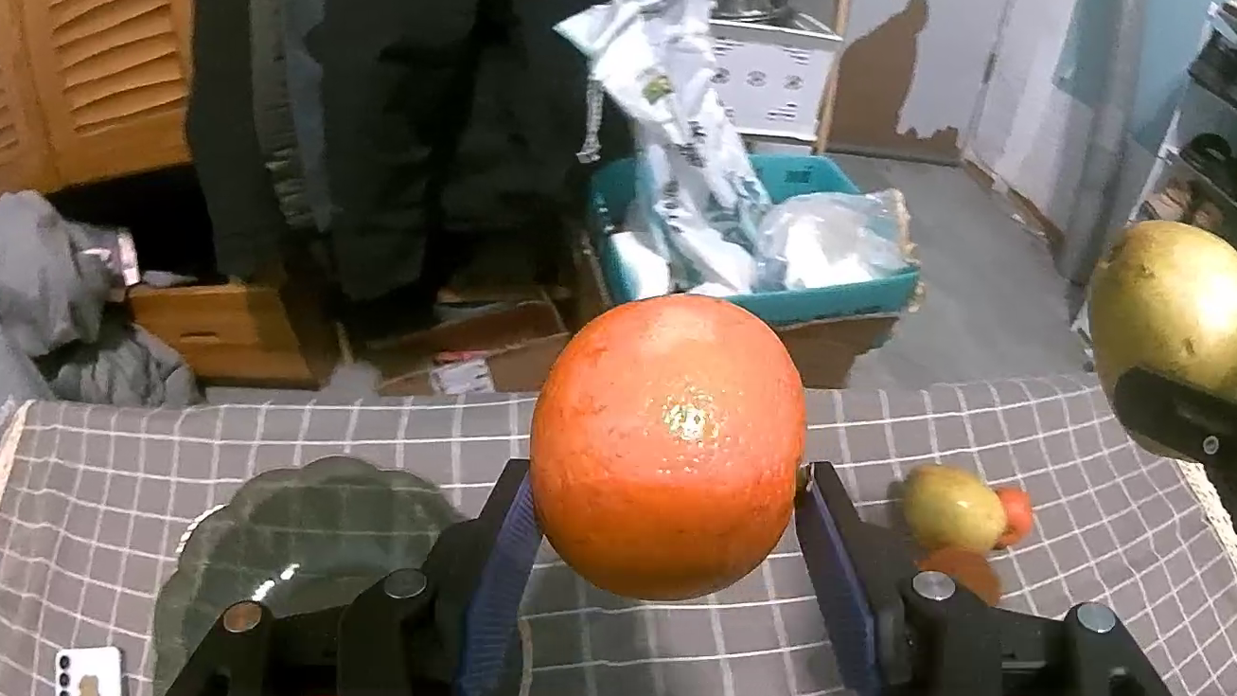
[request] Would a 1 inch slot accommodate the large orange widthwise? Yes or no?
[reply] No.
